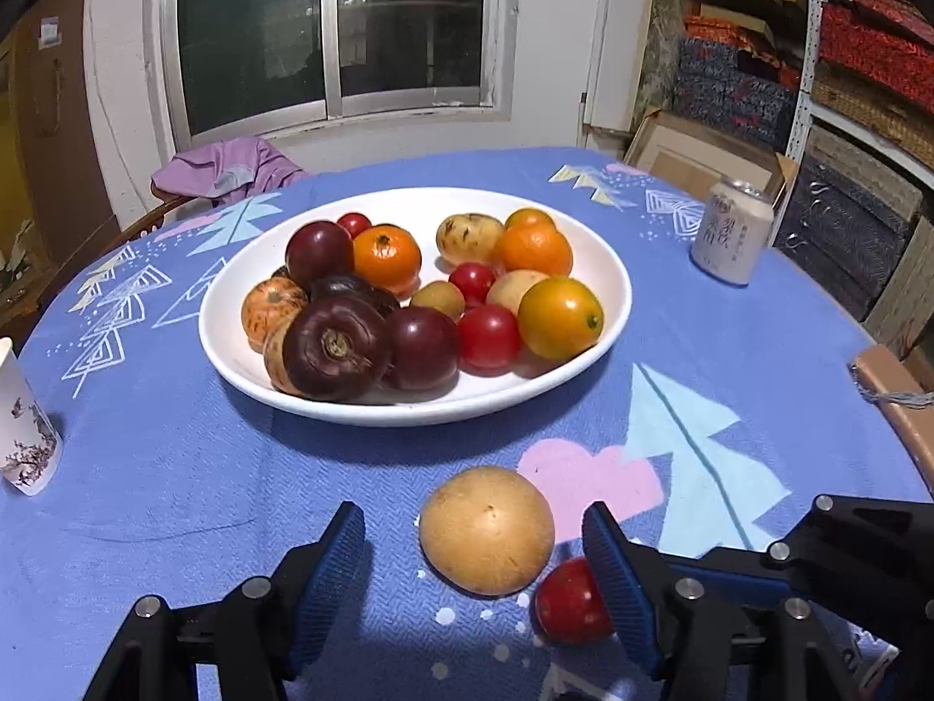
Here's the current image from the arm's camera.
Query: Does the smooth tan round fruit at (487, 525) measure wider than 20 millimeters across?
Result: Yes
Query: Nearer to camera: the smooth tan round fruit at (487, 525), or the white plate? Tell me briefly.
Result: The smooth tan round fruit sits closer.
